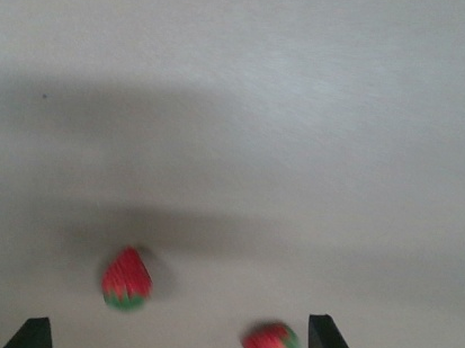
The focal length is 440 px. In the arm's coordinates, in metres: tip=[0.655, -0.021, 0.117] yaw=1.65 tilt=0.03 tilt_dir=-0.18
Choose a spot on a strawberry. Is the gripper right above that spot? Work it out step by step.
Strawberry: pixel (125, 278)
Going straight down, the gripper lands at: (193, 230)
Offset right in the image ≈ -0.042 m
Offset up in the image ≈ -0.024 m
Image right, in the arm's axes = (cos(yaw), sin(yaw)) = (cos(1.65), sin(1.65)) = (-0.079, 0.997)
Image up, in the arm's axes = (-sin(yaw), cos(yaw)) = (-0.997, -0.079)
Move = offset right × image right + offset up × image up = -0.042 × (-0.079, 0.997) + (-0.024) × (-0.997, -0.079) = (0.027, -0.040) m
New position = tip + move = (0.655, -0.021) + (0.027, -0.040) = (0.682, -0.061) m
Distance to move = √(0.027² + (-0.040)²) = 0.048 m
Lined up (within 0.02 m)? 0.048 ≥ 0.02, so no
